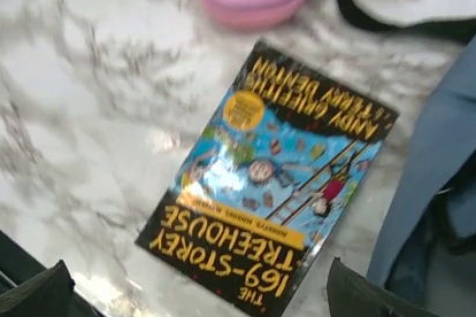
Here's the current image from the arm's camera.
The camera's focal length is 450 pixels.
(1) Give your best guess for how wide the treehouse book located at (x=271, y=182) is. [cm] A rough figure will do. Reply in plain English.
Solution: The treehouse book located at (x=271, y=182) is roughly 13 cm across.
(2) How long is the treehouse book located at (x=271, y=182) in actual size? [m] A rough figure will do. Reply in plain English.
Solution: The true length of the treehouse book located at (x=271, y=182), not its pixel size, is 0.19 m.
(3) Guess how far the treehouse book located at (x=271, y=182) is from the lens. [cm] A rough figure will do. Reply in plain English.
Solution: In this image, the depth of the treehouse book located at (x=271, y=182) is roughly 36 cm.
